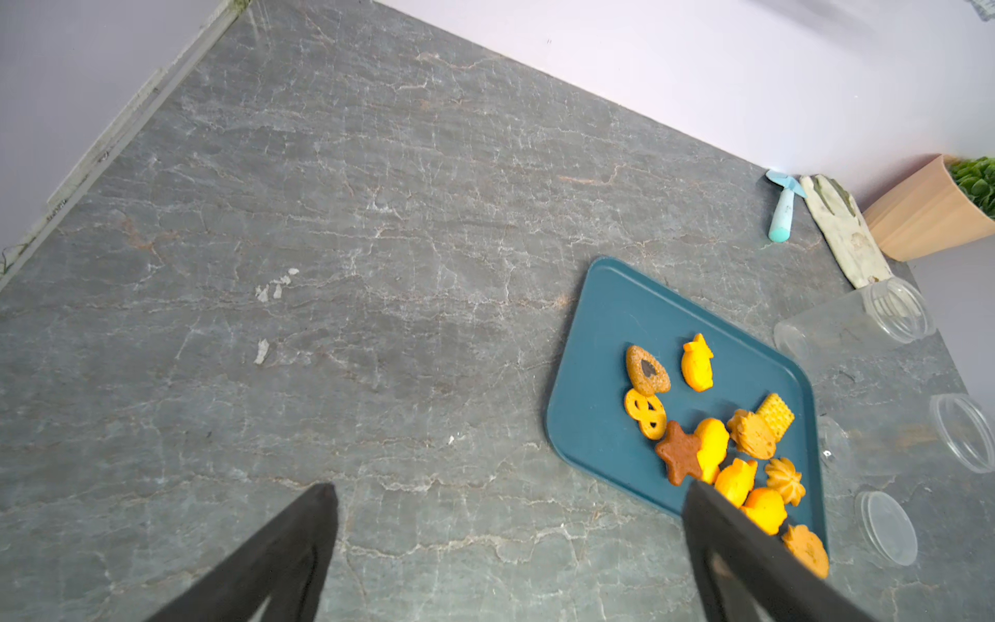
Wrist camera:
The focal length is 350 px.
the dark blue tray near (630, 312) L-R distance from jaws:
Right: 14.2 cm
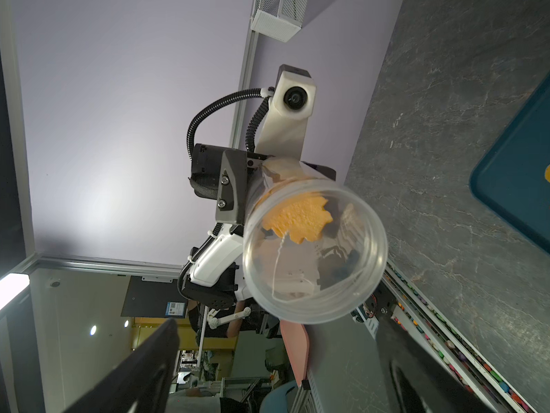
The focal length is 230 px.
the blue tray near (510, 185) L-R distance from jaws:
Right: 33.1 cm
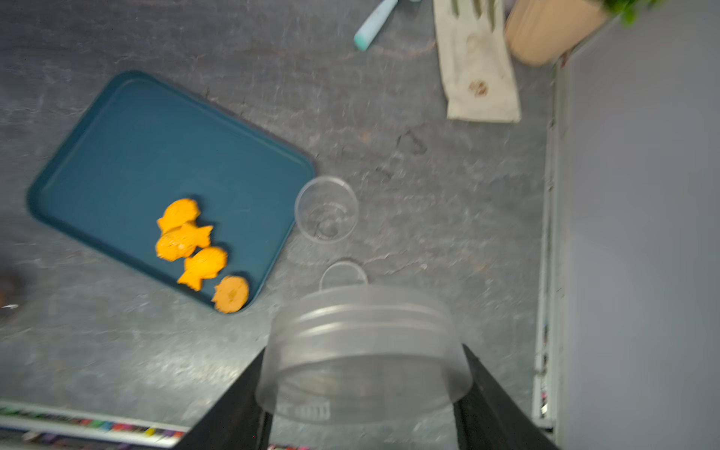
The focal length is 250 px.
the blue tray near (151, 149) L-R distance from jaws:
Left: 29.5 cm
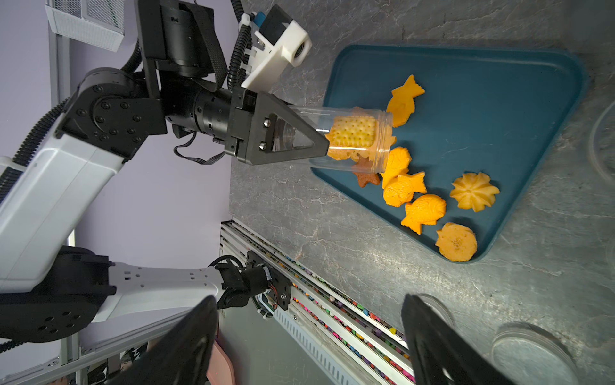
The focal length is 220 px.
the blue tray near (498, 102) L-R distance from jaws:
Right: 20.6 cm
